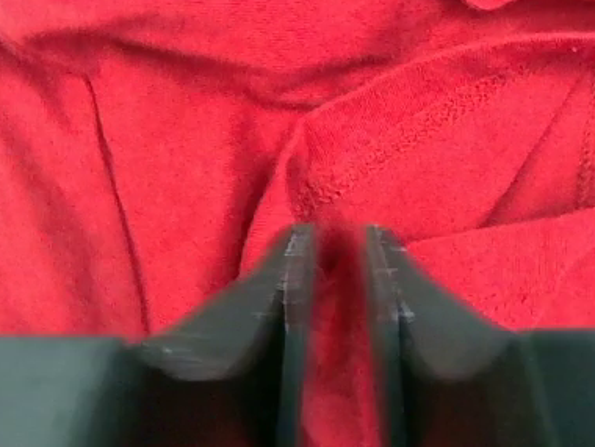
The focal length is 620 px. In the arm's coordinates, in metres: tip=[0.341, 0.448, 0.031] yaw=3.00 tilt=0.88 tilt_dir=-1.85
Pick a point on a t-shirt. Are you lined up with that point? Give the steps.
T-shirt: pixel (238, 10)
Going straight down, the gripper lands at: (330, 234)
Error right in the image ~ -0.023 m
Error up in the image ~ 0.052 m
Image right, in the arm's axes = (cos(yaw), sin(yaw)) = (cos(3.00), sin(3.00)) = (-0.990, 0.141)
Image up, in the arm's axes = (-sin(yaw), cos(yaw)) = (-0.141, -0.990)
Move = error right * image right + error up * image up = -0.023 * (-0.990, 0.141) + 0.052 * (-0.141, -0.990) = (0.015, -0.055) m
New position = tip + move = (0.341, 0.448) + (0.015, -0.055) = (0.356, 0.393) m
Distance to move = sqrt(0.015**2 + (-0.055)**2) = 0.057 m
Lined up (within 0.02 m)? 0.057 >= 0.02, so no
